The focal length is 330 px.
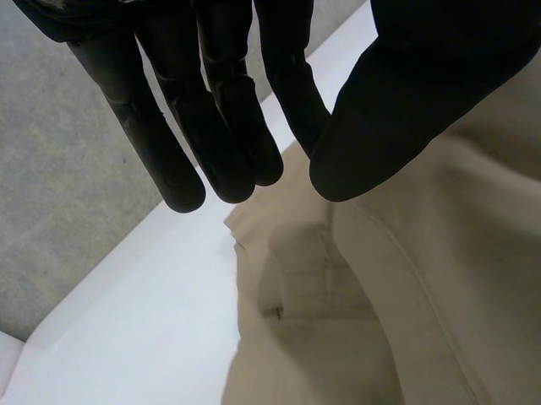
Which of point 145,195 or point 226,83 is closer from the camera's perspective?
point 226,83

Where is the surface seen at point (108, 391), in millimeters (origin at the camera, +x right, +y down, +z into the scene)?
(-168, 192, 338)

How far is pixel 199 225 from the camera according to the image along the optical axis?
18.49 inches

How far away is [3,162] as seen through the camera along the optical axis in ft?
1.733

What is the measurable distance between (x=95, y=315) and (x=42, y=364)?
102 mm

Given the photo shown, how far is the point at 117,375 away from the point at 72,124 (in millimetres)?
415

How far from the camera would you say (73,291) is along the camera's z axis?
0.604 m

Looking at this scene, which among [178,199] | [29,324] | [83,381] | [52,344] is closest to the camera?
[178,199]

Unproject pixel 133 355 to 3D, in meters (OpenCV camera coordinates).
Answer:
(-0.148, 0.163, 0.355)

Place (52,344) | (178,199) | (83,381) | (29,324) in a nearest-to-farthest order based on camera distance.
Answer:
(178,199)
(83,381)
(52,344)
(29,324)

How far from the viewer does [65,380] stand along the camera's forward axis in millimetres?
404

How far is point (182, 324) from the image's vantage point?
0.341m

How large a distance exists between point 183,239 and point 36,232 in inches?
11.73

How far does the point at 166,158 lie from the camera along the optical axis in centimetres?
12.5

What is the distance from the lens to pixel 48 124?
541 millimetres

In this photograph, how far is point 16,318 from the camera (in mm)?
589

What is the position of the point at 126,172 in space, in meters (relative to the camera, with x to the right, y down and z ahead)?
(-0.267, -0.060, 0.608)

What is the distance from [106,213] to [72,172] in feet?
0.296

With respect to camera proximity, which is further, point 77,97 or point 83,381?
point 77,97

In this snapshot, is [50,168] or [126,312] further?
[50,168]

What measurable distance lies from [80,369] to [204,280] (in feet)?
0.660

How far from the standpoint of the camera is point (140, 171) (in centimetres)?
61.7

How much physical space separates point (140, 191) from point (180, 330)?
1.188 feet
